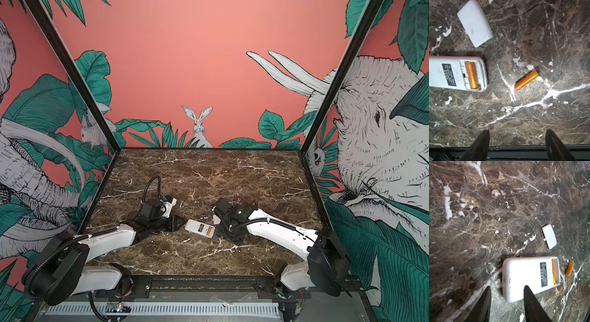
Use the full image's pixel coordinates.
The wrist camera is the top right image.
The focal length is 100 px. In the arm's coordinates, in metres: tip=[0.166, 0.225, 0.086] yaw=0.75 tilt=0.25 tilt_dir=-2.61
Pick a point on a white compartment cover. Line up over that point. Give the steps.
White compartment cover: at (475, 22)
Where the gripper would land: (527, 91)
Gap right in the image ~ -0.074 m
Gap up in the image ~ 0.098 m
Image right, in the arm's axes = (cos(yaw), sin(yaw)) = (cos(0.75), sin(0.75)) = (0.732, 0.682)
Image up, in the arm's axes = (-sin(yaw), cos(yaw)) = (-0.682, 0.732)
Move = gap right * image right + gap up * image up = -0.074 * (0.732, 0.682) + 0.098 * (-0.682, 0.732) = (-0.121, 0.021) m
Goal = tip + move = (0.166, 0.225) + (-0.121, 0.021) = (0.045, 0.246) m
Distance to move = sqrt((-0.121)**2 + 0.021**2) = 0.123 m
Lined up before moving (within 0.02 m)? 0.123 >= 0.02, so no
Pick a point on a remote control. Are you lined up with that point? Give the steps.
Remote control: at (440, 72)
Where the gripper would land: (527, 91)
Gap right in the image ~ -0.144 m
Gap up in the image ~ 0.029 m
Image right, in the arm's axes = (cos(yaw), sin(yaw)) = (cos(0.75), sin(0.75)) = (0.732, 0.682)
Image up, in the arm's axes = (-sin(yaw), cos(yaw)) = (-0.682, 0.732)
Move = gap right * image right + gap up * image up = -0.144 * (0.732, 0.682) + 0.029 * (-0.682, 0.732) = (-0.125, -0.077) m
Goal = tip + move = (0.166, 0.225) + (-0.125, -0.077) = (0.041, 0.148) m
Distance to move = sqrt((-0.125)**2 + (-0.077)**2) = 0.147 m
Lined up (within 0.02 m)? 0.147 >= 0.02, so no
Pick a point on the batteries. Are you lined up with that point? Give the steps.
Batteries: at (471, 75)
Where the gripper would land: (527, 91)
Gap right in the image ~ -0.089 m
Gap up in the image ~ 0.027 m
Image right, in the arm's axes = (cos(yaw), sin(yaw)) = (cos(0.75), sin(0.75)) = (0.732, 0.682)
Image up, in the arm's axes = (-sin(yaw), cos(yaw)) = (-0.682, 0.732)
Move = gap right * image right + gap up * image up = -0.089 * (0.732, 0.682) + 0.027 * (-0.682, 0.732) = (-0.084, -0.041) m
Goal = tip + move = (0.166, 0.225) + (-0.084, -0.041) = (0.082, 0.184) m
Distance to move = sqrt((-0.084)**2 + (-0.041)**2) = 0.093 m
Lined up (within 0.02 m)? 0.093 >= 0.02, so no
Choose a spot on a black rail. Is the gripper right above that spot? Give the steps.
Black rail: at (529, 151)
Where the gripper would land: (527, 91)
Gap right in the image ~ 0.011 m
Gap up in the image ~ -0.145 m
Image right, in the arm's axes = (cos(yaw), sin(yaw)) = (cos(0.75), sin(0.75)) = (0.732, 0.682)
Image up, in the arm's axes = (-sin(yaw), cos(yaw)) = (-0.682, 0.732)
Move = gap right * image right + gap up * image up = 0.011 * (0.732, 0.682) + (-0.145) * (-0.682, 0.732) = (0.107, -0.099) m
Goal = tip + move = (0.166, 0.225) + (0.107, -0.099) = (0.273, 0.126) m
Distance to move = sqrt(0.107**2 + (-0.099)**2) = 0.146 m
Lined up (within 0.02 m)? 0.146 >= 0.02, so no
